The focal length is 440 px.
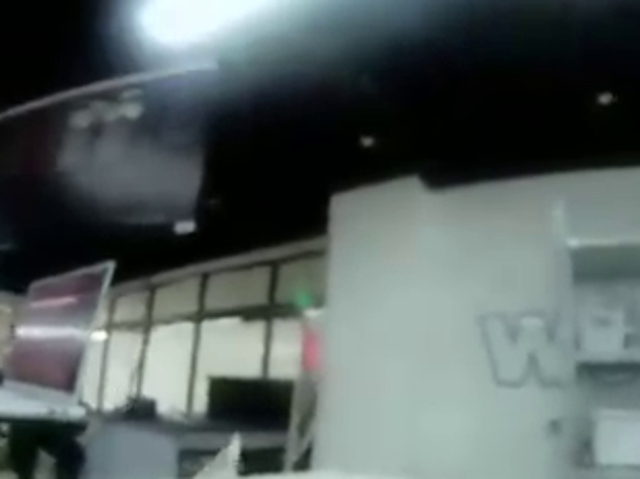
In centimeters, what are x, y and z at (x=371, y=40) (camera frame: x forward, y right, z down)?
(231.7, 32.6, -114.7)

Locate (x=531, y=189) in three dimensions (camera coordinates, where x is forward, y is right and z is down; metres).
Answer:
(2.874, 1.503, -0.425)

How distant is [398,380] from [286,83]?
6.695 feet

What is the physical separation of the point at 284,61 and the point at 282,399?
7.400 feet

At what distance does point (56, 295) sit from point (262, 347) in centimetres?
351.8

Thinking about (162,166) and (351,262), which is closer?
(162,166)

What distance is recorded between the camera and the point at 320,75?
102.63 inches

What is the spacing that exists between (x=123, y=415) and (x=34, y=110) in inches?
82.17

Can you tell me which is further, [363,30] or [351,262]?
[351,262]

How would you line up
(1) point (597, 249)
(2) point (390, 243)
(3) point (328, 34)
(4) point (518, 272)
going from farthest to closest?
1. (2) point (390, 243)
2. (4) point (518, 272)
3. (3) point (328, 34)
4. (1) point (597, 249)

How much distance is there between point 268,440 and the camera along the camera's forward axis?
2.581m

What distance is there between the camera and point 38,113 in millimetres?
800

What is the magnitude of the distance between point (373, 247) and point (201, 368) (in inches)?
92.89

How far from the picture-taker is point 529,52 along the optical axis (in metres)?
2.121

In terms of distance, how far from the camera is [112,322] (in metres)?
5.270

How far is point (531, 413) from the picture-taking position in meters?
2.319

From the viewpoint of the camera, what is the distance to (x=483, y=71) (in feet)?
7.668

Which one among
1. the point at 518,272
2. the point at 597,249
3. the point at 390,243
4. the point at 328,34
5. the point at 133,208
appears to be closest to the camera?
the point at 133,208

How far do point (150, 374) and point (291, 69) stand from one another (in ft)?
12.459

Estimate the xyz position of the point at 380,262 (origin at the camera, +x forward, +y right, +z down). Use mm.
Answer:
(3146, 432, 155)

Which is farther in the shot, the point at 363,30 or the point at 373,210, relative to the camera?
the point at 373,210

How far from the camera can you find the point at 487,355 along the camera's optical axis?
2.602m

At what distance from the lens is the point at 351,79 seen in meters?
2.605
